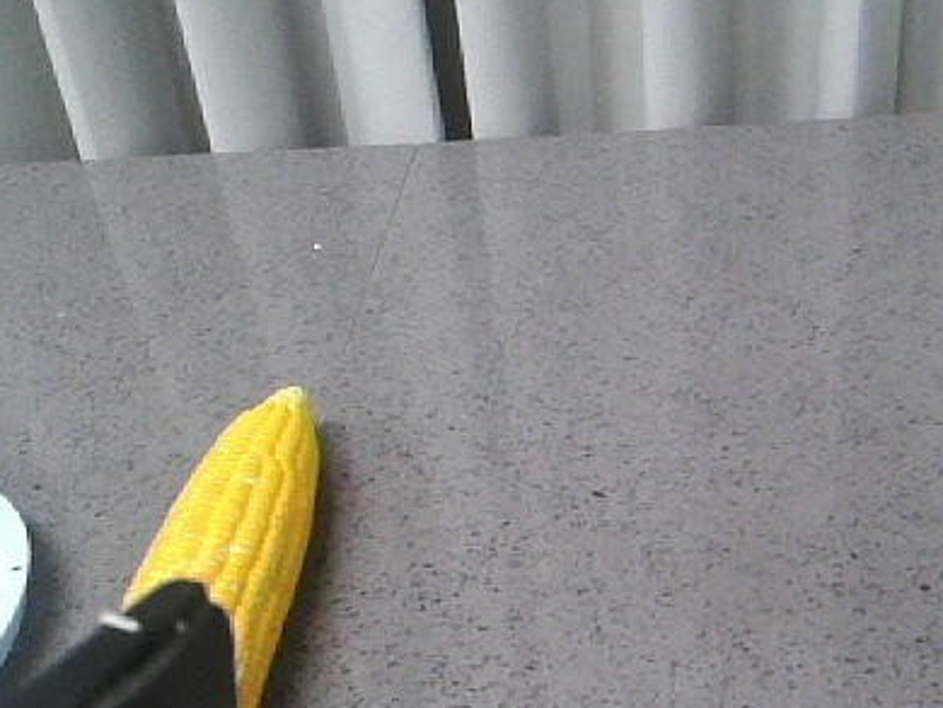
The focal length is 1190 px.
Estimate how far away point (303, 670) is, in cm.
40.1
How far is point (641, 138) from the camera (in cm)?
76.2
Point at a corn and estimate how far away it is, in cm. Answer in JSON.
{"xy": [235, 532], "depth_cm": 39.2}
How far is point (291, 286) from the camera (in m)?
0.62
